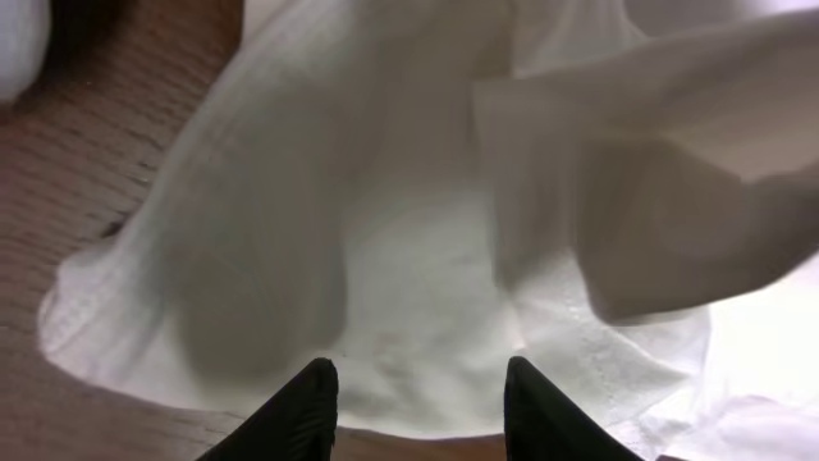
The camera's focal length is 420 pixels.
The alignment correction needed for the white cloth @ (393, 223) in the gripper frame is 0 in to the left and 1 in up.
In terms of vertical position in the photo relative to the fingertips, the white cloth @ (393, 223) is further up.
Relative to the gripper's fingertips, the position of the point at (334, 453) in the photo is lower.
